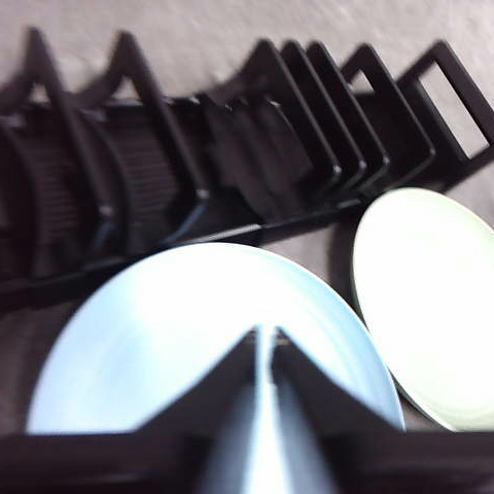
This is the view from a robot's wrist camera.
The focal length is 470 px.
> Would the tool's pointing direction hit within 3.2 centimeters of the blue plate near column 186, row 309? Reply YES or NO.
NO
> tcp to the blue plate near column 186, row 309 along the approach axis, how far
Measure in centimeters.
roughly 13.2 centimeters
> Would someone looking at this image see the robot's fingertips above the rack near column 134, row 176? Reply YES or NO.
NO
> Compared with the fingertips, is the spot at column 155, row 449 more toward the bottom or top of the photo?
bottom
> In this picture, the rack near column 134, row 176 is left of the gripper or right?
left
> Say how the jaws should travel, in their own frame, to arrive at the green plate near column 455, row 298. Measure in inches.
right by 6.3 inches / down by 4.2 inches / forward by 9.4 inches
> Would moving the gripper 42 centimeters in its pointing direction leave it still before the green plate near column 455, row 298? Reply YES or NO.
NO
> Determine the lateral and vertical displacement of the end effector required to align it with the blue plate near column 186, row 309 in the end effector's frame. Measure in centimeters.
left by 4.7 centimeters / down by 6.0 centimeters
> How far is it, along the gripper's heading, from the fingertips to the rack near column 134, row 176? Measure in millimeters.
roughly 154 millimeters
